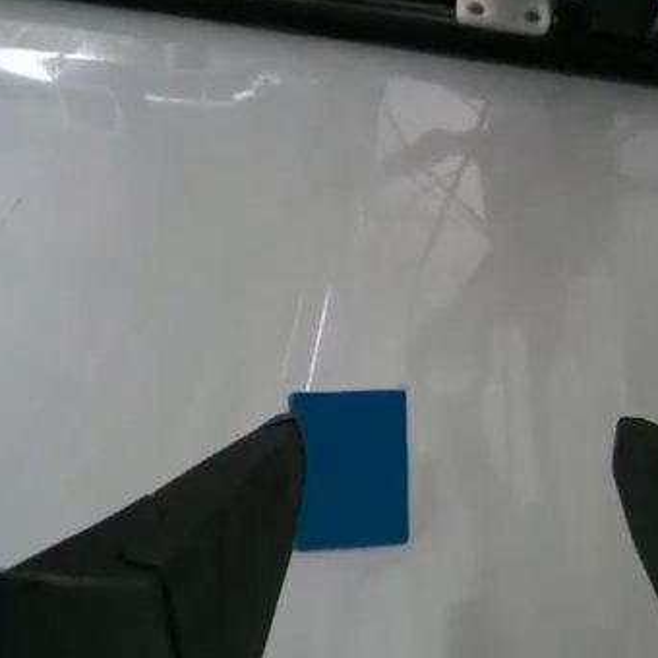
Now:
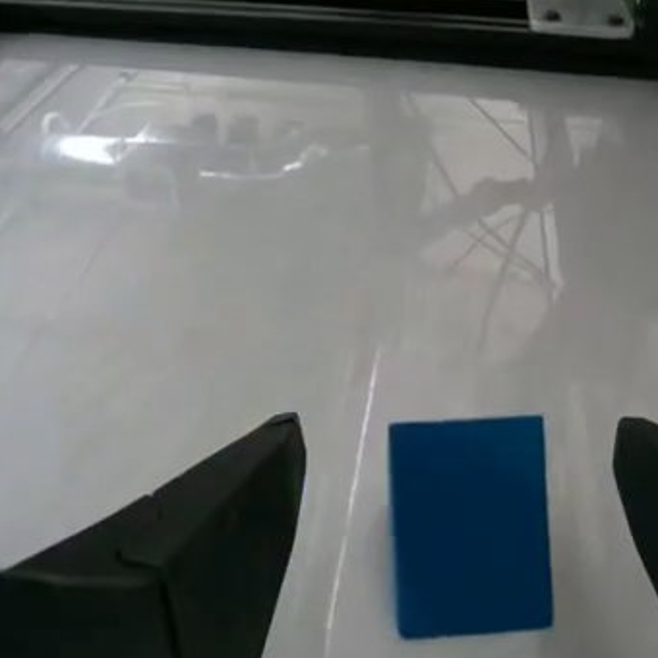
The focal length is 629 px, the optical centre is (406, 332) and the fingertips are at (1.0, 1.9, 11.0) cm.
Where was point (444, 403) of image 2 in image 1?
[388, 341]
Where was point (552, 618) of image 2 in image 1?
[408, 534]
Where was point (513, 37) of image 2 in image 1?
[440, 27]
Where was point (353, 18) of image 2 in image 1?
out of view
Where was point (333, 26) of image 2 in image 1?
[268, 2]
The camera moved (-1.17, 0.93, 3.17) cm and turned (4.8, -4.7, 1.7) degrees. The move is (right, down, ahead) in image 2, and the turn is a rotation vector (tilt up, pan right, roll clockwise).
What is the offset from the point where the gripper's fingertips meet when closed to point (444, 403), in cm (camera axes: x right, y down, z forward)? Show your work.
Same point in image 1: (388, 341)
Lens distortion: small
Corrected for the turn = (388, 341) rotated by (-4.8, 4.7, -1.7) degrees = (441, 394)
Shift in y = 394 - 403 = -9 px, too small to triangulate
Estimated depth ≈ 15.8 cm
Right of the camera = (x - centre x) × depth / focal length = (444 - 406) × 15.8 / 629 = 1.0 cm
Down from the camera = (y - centre y) × depth / focal length = (403 - 332) × 15.8 / 629 = 1.8 cm
From the fingertips = (right, down, depth) - fingertips = (1.0, 1.8, 15.8) - (1.0, 1.9, 11.0) = (0.0, -0.1, 4.8) cm
Between the fingers? no
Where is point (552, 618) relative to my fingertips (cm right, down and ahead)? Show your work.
Same point in image 1: (408, 534)
Lens distortion: small
Corrected for the turn = (408, 534) rotated by (-4.8, 4.7, -1.7) degrees = (468, 594)
Shift in x = 468 - 552 = -84 px
Pixels from centre = 468 - 406 = 62 px
Depth = (focal length × move right - pixels from centre × move ahead) / shift = (629 × (-1.17) - 62 × 3.17) / (-84) = (-735.93 - 196.54) / (-84) = -932.47 / (-84) = 11.1 cm
Right of the camera = (x - centre x) × depth / focal length = (552 - 406) × 11.1 / 629 = 2.6 cm
Down from the camera = (y - centre y) × depth / focal length = (618 - 332) × 11.1 / 629 = 5.0 cm
From the fingertips = (right, down, depth) - fingertips = (2.6, 5.0, 11.1) - (1.0, 1.9, 11.0) = (1.6, 3.1, 0.1) cm
Between the fingers? no
